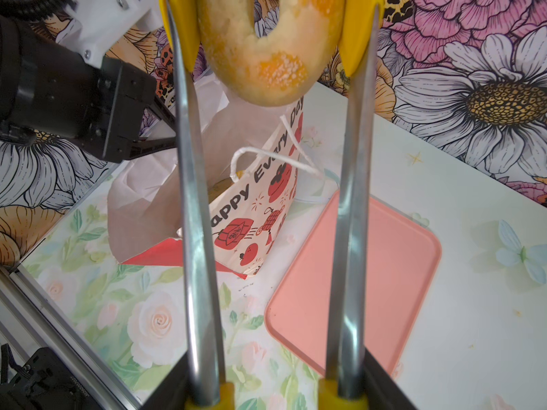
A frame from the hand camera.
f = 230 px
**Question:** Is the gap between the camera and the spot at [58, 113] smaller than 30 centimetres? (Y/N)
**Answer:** Y

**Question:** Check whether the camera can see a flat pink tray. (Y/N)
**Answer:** Y

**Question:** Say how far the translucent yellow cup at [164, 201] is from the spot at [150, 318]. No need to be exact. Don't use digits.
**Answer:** not in frame

